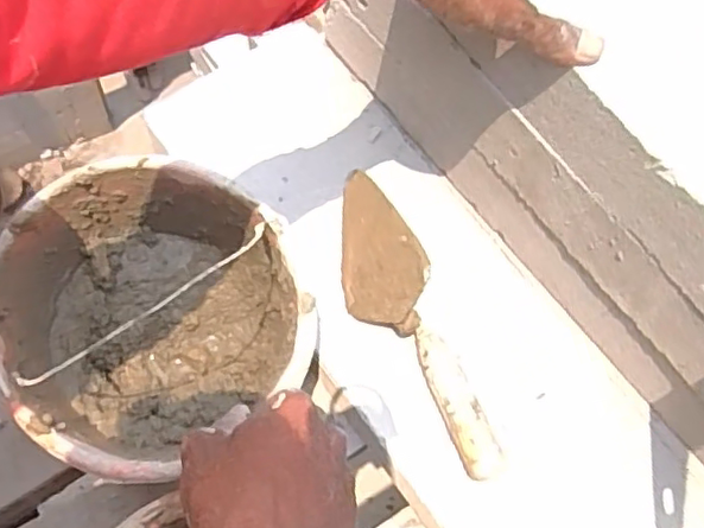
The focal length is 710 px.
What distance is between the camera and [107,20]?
270mm

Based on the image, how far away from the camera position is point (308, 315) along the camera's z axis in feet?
1.744

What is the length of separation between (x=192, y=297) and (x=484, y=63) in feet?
1.048

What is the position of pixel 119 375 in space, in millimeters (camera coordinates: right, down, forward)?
(-213, 102, 628)

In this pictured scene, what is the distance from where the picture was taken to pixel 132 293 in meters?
0.626

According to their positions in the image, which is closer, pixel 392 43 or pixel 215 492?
pixel 215 492

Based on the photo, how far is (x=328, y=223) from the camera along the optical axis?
67.1 centimetres

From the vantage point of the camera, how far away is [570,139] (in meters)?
0.522

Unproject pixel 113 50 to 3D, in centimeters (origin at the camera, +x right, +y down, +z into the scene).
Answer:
(-9.8, -8.8, 28.5)

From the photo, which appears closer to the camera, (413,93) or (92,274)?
(92,274)

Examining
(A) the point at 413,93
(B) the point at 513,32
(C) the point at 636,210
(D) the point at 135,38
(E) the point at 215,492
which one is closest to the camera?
(D) the point at 135,38

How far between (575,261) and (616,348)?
0.306 feet

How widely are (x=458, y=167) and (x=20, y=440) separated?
481 mm

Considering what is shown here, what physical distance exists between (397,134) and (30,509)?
51.2 centimetres

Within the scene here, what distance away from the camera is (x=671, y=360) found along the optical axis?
0.573 metres

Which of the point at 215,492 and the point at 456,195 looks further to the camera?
the point at 456,195

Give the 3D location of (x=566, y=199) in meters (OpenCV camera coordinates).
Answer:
(0.162, -0.049, 0.560)

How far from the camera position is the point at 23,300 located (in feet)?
1.806

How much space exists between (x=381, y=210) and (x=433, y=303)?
4.26 inches

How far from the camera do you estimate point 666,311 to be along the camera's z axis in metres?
0.543

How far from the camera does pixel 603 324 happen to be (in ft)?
2.056

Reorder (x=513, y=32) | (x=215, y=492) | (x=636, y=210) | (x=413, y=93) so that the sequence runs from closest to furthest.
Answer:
1. (x=215, y=492)
2. (x=513, y=32)
3. (x=636, y=210)
4. (x=413, y=93)

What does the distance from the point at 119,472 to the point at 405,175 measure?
38.2 cm
